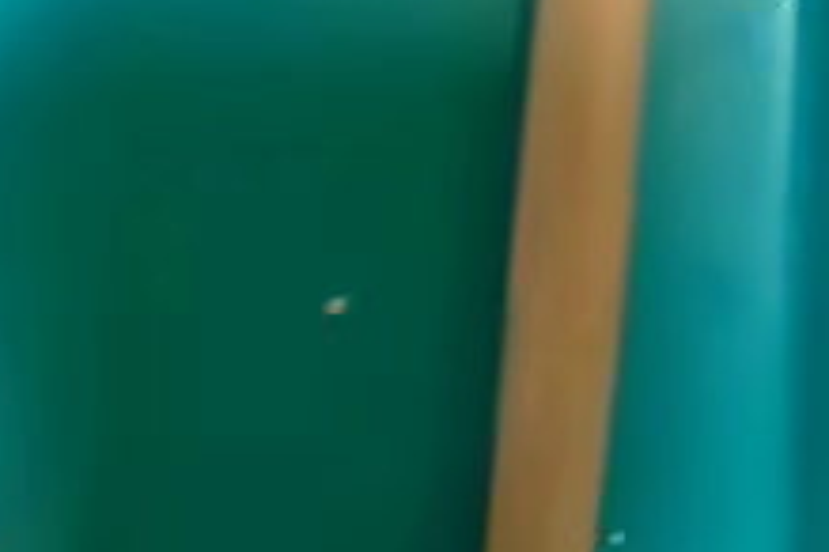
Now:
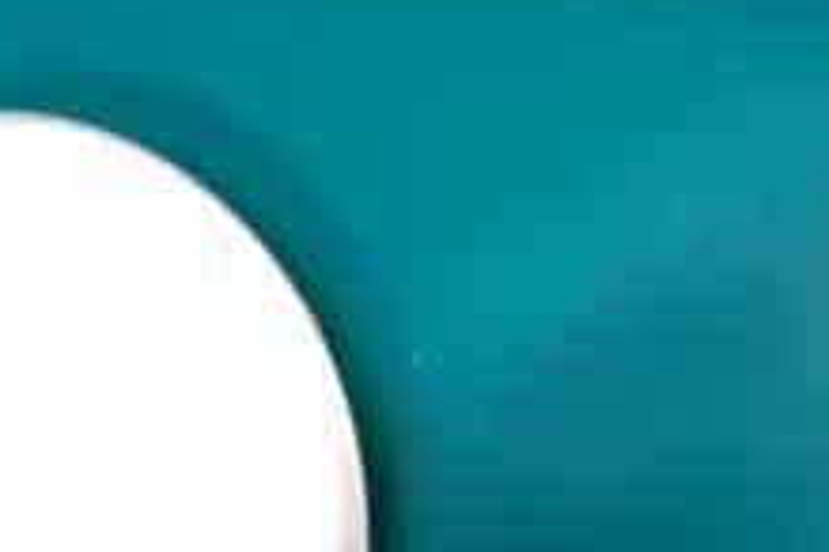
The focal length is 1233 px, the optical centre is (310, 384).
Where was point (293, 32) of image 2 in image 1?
out of view
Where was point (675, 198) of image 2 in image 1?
out of view
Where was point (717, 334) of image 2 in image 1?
out of view
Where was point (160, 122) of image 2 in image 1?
out of view
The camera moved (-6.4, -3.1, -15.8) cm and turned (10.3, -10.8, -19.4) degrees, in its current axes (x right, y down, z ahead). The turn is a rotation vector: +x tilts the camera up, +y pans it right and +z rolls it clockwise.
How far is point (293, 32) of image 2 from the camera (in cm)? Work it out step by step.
Same point in image 1: out of view, so can't triangulate
Depth: about 27.6 cm
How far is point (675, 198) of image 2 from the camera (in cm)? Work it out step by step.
Same point in image 1: out of view, so can't triangulate
Depth: about 25.0 cm
